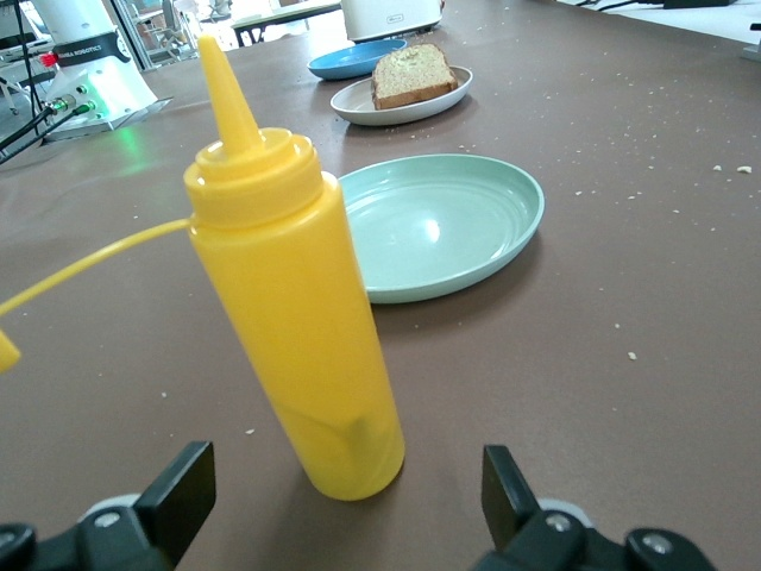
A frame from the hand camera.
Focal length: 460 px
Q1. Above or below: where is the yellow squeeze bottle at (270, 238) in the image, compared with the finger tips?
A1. Above.

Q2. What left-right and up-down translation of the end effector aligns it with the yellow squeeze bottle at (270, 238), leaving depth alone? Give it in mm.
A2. Left 19 mm, then up 77 mm.

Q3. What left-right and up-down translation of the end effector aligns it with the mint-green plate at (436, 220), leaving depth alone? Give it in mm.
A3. Right 55 mm, then up 89 mm.

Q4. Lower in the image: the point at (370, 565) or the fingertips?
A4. The point at (370, 565).

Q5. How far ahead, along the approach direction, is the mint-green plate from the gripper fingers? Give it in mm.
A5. Approximately 215 mm.

